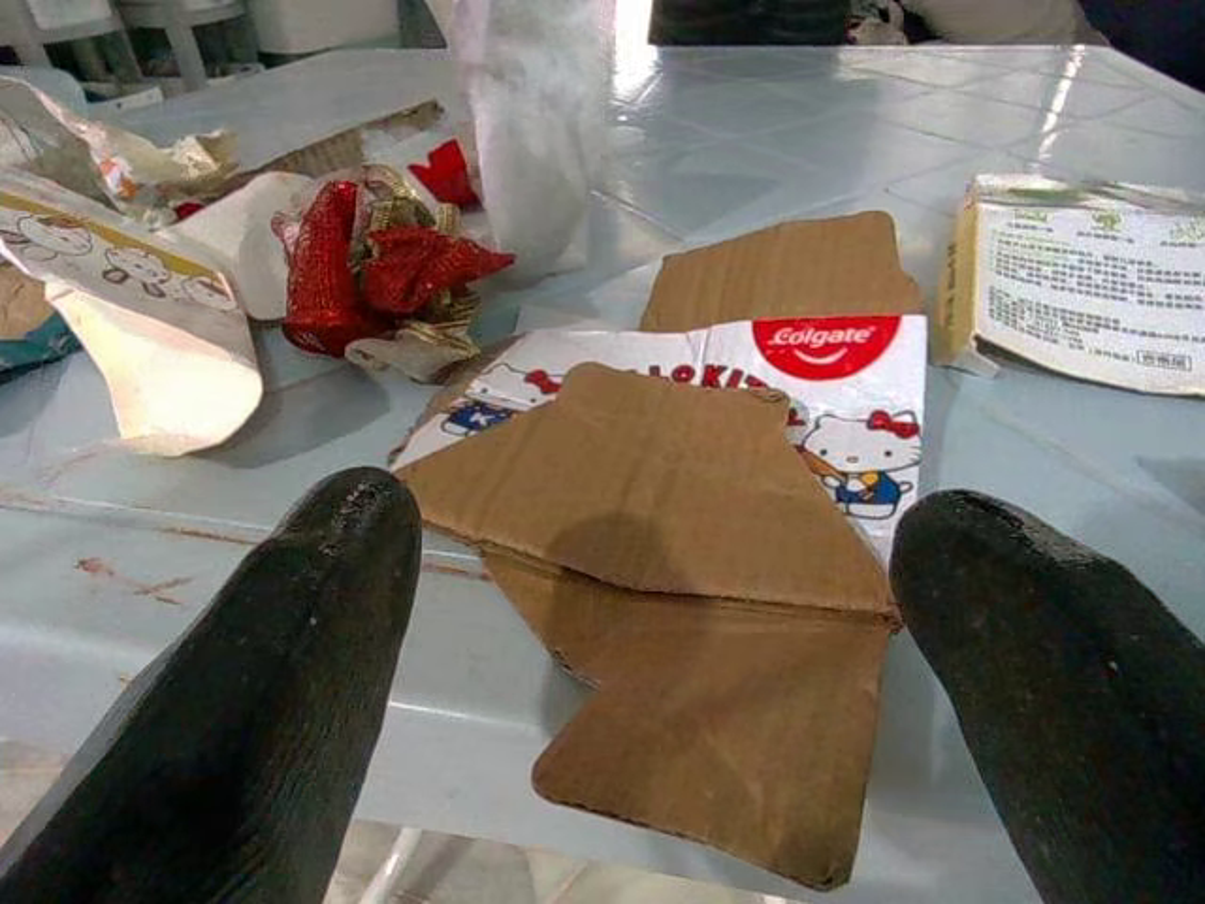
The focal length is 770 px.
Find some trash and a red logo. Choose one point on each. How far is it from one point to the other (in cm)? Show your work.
Trash: pixel (147, 306), depth ≈ 18.0 cm
Red logo: pixel (825, 347), depth ≈ 18.4 cm
Difference across the image ≈ 16.1 cm
Depth difference = 18.4 − 18.0 = 0.4 cm
Distance = √(difference across the image² + depth difference²) = √(16.1² + 0.4²) = 16.1 cm
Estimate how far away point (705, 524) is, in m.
0.144
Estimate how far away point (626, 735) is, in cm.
10.8
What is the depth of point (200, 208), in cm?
27.4
